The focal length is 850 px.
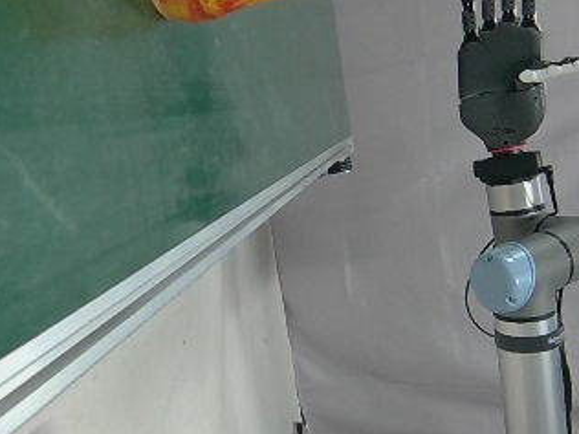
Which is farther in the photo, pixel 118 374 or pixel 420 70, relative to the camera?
pixel 420 70

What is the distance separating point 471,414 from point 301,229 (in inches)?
18.24

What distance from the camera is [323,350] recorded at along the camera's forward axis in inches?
63.55

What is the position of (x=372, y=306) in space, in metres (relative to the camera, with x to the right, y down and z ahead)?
(0.155, 0.168, 1.591)

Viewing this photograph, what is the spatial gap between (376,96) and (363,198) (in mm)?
190

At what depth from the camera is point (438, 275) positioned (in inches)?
61.70

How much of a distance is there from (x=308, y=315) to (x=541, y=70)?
27.46 inches

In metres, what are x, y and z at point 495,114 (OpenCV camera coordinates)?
(0.269, -0.134, 1.114)

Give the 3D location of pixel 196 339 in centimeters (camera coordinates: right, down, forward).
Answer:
(-11.5, 15.2, 104.9)

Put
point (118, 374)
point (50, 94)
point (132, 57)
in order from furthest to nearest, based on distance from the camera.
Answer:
point (118, 374), point (132, 57), point (50, 94)

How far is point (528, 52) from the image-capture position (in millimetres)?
1102

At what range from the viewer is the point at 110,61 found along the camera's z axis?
1.068 feet

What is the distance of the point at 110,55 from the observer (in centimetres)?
32.6

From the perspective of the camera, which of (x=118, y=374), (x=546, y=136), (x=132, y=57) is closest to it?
(x=132, y=57)

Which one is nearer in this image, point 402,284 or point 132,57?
point 132,57

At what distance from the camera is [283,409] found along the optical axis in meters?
1.474

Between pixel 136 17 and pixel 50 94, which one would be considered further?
pixel 136 17

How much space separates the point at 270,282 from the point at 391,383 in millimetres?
311

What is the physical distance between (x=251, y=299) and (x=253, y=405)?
172 millimetres

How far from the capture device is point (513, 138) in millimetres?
1133

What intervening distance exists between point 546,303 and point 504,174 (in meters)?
0.178

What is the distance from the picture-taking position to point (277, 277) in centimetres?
159.3

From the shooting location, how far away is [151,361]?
2.894 feet
